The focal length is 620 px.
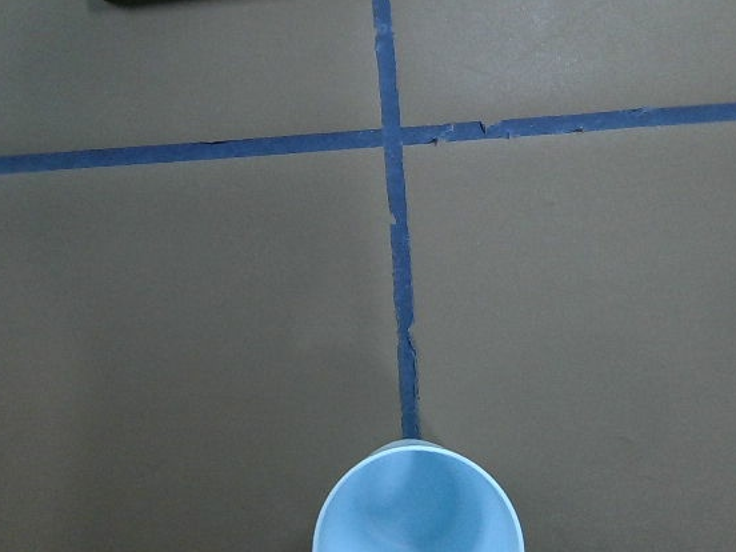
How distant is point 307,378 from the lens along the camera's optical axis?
318 millimetres

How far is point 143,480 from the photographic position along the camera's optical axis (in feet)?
1.04

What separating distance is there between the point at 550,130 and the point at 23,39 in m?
0.30

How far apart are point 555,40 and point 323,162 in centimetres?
14.1

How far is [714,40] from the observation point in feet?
1.07

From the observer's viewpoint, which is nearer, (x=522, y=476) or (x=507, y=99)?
(x=522, y=476)

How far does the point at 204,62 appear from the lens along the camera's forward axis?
0.34 meters

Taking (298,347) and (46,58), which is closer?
(298,347)

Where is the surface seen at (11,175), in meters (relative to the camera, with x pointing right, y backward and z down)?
(-0.194, -0.336, -0.055)

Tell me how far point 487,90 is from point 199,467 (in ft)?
0.81

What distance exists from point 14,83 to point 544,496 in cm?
35.9

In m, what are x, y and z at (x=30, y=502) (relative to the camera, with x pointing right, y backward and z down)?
(-0.173, -0.317, 0.116)

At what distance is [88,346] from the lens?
32.5 centimetres

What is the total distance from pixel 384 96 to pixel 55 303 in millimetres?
207

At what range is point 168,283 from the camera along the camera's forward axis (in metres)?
0.33

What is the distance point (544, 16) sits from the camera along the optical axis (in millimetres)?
333

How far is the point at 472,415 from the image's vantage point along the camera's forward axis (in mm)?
312

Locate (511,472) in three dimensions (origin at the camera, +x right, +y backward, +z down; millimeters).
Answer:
(72, -309, 98)

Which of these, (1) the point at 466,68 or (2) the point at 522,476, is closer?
(2) the point at 522,476

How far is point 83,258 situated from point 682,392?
1.043 feet

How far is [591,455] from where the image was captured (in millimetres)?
308
